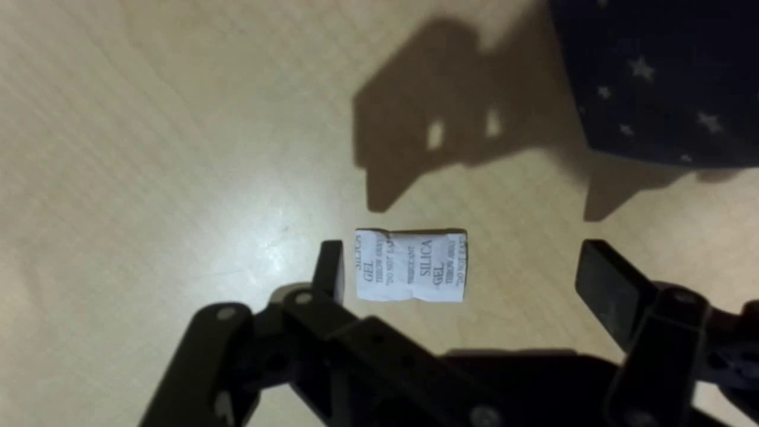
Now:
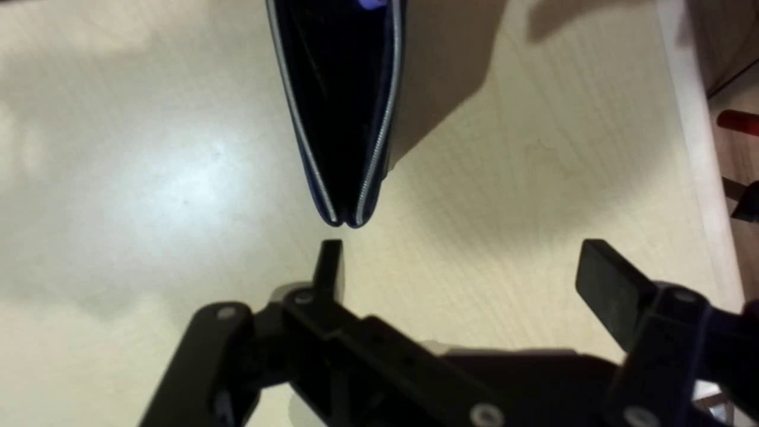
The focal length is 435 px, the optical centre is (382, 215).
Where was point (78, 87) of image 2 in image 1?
[128, 105]
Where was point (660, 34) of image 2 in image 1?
out of view
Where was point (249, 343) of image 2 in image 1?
on the gripper
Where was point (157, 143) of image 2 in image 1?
[276, 167]
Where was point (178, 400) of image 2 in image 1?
on the gripper
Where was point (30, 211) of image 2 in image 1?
[104, 338]
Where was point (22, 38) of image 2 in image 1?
[21, 46]
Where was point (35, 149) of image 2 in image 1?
[88, 236]
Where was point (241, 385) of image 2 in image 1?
on the gripper
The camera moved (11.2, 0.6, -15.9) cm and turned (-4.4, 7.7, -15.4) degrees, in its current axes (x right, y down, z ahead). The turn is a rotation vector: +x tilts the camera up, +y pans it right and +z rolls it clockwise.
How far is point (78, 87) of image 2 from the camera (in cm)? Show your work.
Match in image 1: (128, 105)
Lens distortion: small
With the camera's turn undone = (128, 105) rotated by (4.4, -7.7, 15.4) degrees = (83, -23)
Disparity in y = -23 − 87 = -110 px
Pixels from centre = -23 − 215 = -238 px
Depth = (focal length × move down − pixels from centre × move ahead) / disparity = (435 × 0.6 − (-238) × (-15.9)) / (-110) = (261 − 3784.2) / (-110) = -3523.2 / (-110) = 32.0 cm
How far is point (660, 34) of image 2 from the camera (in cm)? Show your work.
Match in image 1: out of view, so can't triangulate
Estimated depth ≈ 29.2 cm
